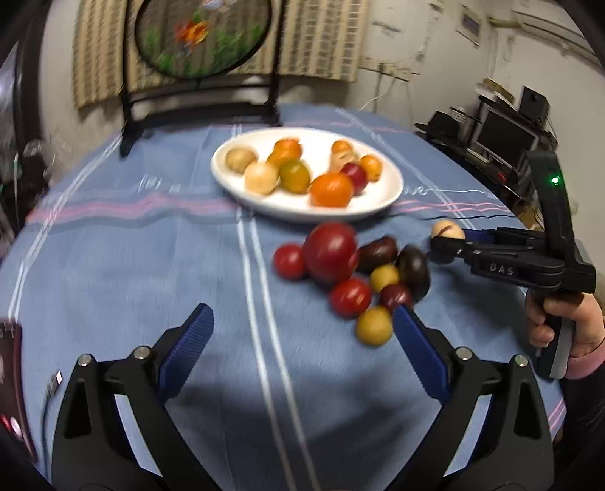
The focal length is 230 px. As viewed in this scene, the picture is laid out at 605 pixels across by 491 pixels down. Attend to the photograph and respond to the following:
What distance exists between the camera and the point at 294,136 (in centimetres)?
37.8

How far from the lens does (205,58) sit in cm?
34.3

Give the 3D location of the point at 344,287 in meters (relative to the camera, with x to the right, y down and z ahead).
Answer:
(0.030, 0.034, 0.161)

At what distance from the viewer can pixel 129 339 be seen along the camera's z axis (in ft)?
0.405

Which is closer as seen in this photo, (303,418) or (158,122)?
(303,418)

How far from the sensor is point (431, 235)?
24.7 centimetres

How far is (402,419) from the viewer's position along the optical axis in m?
0.108

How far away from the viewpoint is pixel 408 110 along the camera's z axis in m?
1.158

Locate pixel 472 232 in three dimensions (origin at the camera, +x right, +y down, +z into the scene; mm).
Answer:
(193, -9, 213)

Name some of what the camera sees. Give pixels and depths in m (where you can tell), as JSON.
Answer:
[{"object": "dark stand", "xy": [202, 115], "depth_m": 0.424}, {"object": "white oval plate", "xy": [264, 200]}, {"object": "yellow fruit", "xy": [374, 325], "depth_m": 0.144}, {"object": "monitor", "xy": [503, 136]}]

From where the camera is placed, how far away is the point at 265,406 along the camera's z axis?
0.367ft

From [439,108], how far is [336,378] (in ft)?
5.415

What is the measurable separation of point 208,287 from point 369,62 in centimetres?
132.3

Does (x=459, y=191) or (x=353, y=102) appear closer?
(x=459, y=191)

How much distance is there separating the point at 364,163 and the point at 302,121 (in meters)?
0.289

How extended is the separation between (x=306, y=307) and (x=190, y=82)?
493 millimetres

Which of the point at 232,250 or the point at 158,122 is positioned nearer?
the point at 232,250

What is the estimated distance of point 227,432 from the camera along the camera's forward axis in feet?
0.312
